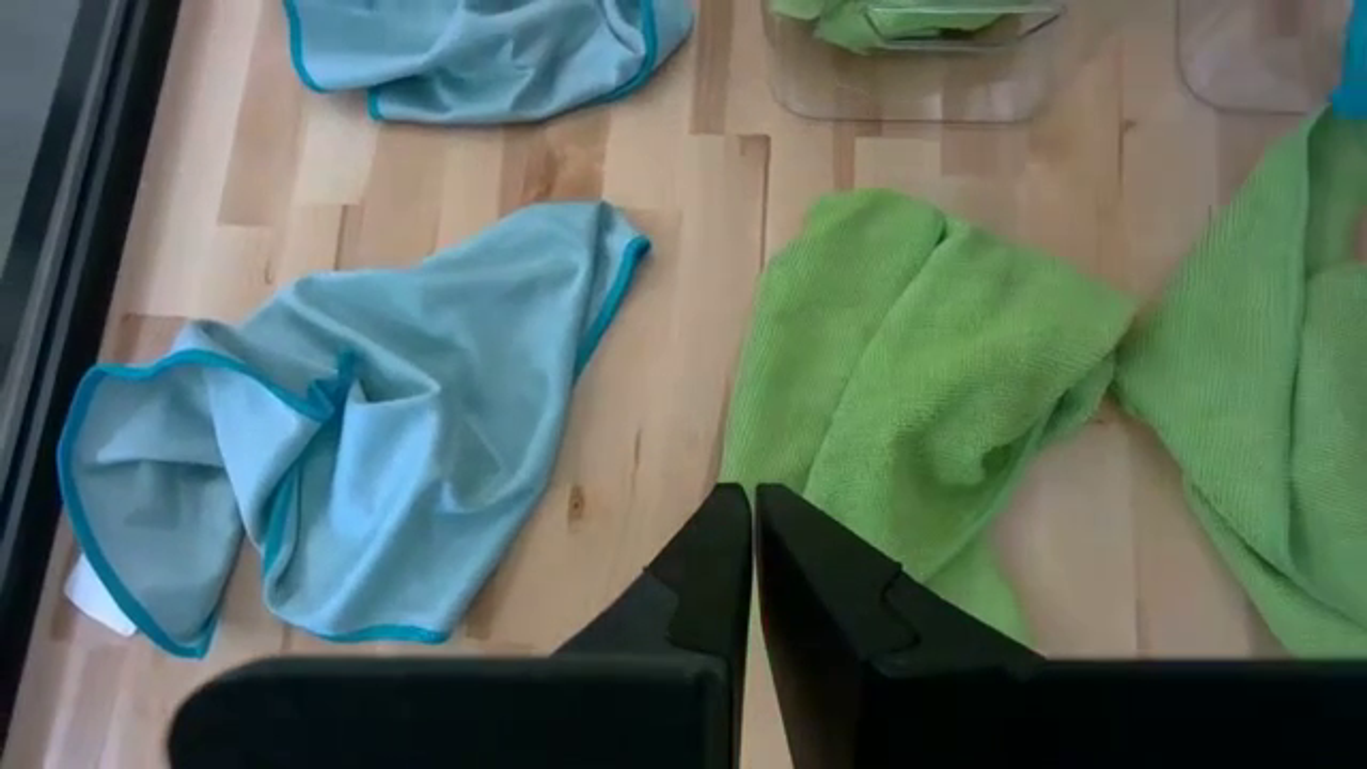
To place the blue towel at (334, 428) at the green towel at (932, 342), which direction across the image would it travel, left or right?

right

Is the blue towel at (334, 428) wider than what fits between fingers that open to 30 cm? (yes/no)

No

